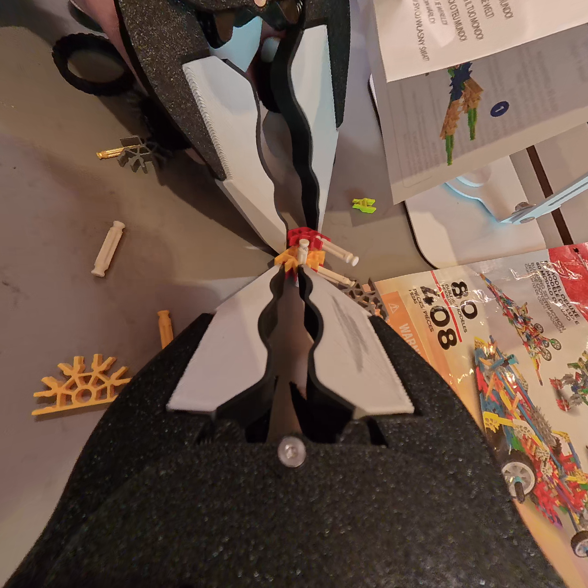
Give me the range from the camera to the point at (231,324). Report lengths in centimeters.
Depth: 9.0 centimeters.
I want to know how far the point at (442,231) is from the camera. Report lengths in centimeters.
I'd estimate 22.0 centimeters.
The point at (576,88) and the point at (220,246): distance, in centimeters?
Around 18.3 centimeters.
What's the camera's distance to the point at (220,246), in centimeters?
It's roughly 16.1 centimeters from the lens.
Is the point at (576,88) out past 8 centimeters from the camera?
Yes
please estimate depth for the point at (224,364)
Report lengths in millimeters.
I'd estimate 75 millimeters.
